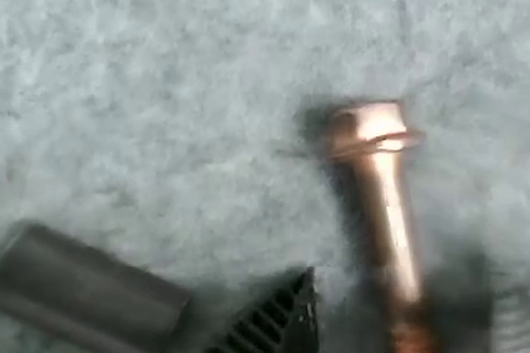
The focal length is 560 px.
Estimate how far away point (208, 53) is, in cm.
11.8
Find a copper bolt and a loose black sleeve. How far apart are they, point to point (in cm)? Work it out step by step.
Copper bolt: pixel (386, 245), depth ~ 11.3 cm
Loose black sleeve: pixel (85, 296), depth ~ 10.6 cm
Offset in the image plane ~ 5.8 cm
Depth offset = 11.3 - 10.6 = 0.7 cm
Total distance = sqrt(offset in the image plane**2 + depth offset**2) = sqrt(5.8**2 + 0.7**2) = 5.8 cm
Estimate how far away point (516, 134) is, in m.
0.119
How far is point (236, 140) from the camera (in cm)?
11.8
